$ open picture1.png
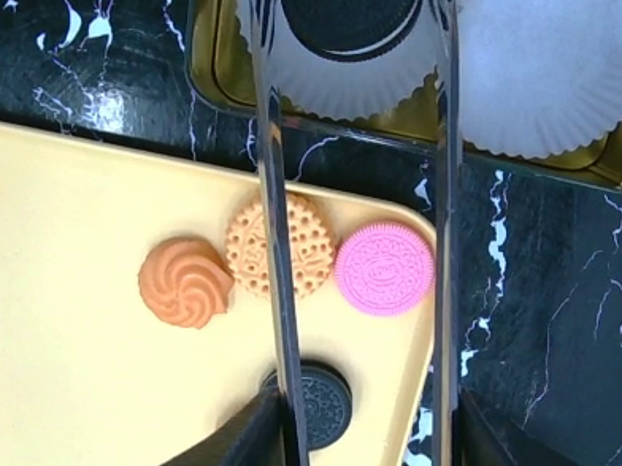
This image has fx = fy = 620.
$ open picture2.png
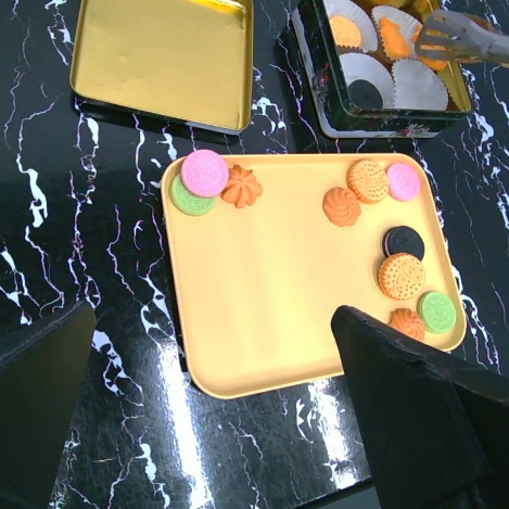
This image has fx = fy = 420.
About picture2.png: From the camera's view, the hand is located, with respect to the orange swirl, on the left.
